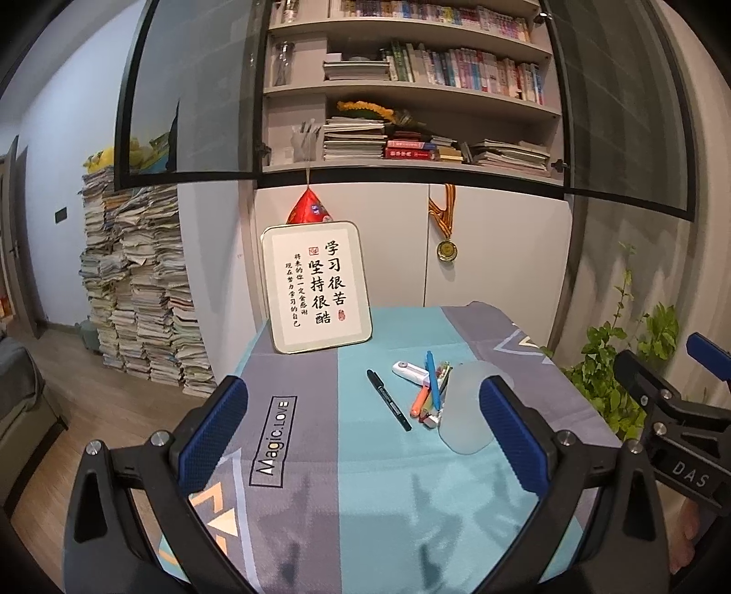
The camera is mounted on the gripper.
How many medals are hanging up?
There is one medal hanging up.

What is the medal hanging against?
The white cabinet doors

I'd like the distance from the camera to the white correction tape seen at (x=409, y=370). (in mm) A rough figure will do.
429 mm

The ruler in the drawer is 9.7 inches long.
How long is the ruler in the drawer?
The ruler in the drawer is 9.7 inches long.

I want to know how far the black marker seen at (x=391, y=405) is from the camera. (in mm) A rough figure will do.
373 mm

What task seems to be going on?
The grippers seem to be about to pick up or tidy the stationery on the table.

